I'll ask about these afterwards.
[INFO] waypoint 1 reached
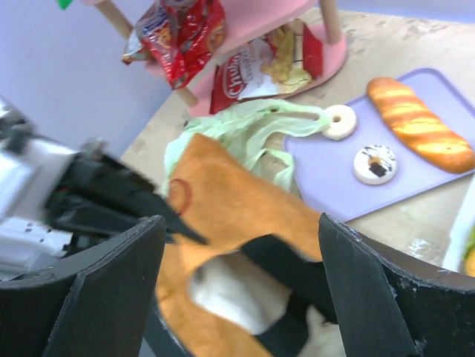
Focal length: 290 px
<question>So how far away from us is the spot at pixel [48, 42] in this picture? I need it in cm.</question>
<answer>62.0</answer>
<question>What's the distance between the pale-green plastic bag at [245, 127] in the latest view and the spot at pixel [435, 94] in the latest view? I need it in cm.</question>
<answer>35.1</answer>
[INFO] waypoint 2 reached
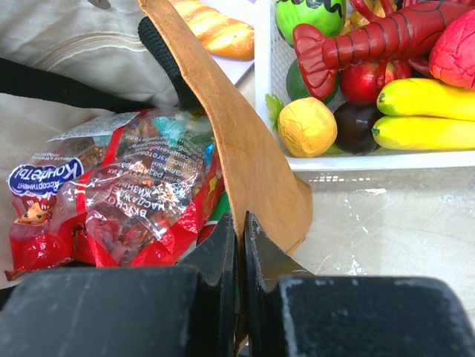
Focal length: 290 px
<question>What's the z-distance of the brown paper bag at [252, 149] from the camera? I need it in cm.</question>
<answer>15.6</answer>
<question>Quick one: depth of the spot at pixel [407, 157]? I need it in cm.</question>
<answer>28.5</answer>
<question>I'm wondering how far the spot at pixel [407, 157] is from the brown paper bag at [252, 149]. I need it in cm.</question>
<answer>20.3</answer>
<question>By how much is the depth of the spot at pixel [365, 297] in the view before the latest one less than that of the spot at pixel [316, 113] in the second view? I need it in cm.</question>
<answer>20.4</answer>
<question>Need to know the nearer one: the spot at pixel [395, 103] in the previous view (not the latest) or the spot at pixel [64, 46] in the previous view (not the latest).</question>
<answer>spot at pixel [395, 103] in the previous view (not the latest)</answer>
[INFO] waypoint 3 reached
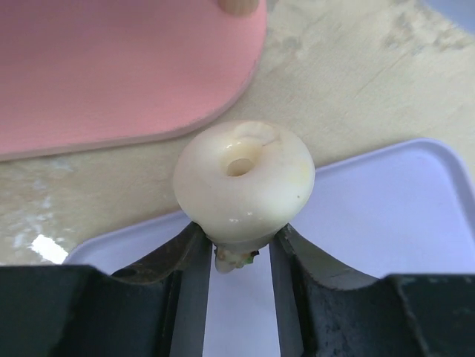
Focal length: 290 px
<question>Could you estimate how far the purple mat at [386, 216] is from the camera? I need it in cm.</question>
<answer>22.0</answer>
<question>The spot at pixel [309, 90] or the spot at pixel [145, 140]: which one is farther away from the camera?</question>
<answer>spot at pixel [309, 90]</answer>
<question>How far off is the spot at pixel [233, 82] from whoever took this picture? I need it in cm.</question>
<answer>19.8</answer>
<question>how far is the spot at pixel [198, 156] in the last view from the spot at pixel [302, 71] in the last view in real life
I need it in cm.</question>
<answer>14.6</answer>
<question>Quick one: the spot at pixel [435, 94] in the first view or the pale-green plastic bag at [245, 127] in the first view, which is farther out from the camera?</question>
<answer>pale-green plastic bag at [245, 127] in the first view</answer>
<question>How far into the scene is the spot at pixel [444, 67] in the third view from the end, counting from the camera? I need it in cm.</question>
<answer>51.9</answer>
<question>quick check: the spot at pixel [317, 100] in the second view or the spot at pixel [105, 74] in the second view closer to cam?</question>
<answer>spot at pixel [105, 74] in the second view</answer>
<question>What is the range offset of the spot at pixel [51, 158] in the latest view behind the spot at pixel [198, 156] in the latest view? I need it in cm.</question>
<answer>7.6</answer>
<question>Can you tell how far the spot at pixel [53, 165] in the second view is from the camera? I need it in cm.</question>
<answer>22.9</answer>
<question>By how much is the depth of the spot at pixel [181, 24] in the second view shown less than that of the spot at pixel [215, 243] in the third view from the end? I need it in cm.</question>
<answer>12.9</answer>
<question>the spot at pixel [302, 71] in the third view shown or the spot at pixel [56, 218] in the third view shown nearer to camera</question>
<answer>spot at pixel [56, 218] in the third view shown</answer>
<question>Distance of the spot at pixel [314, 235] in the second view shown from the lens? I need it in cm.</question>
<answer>39.3</answer>
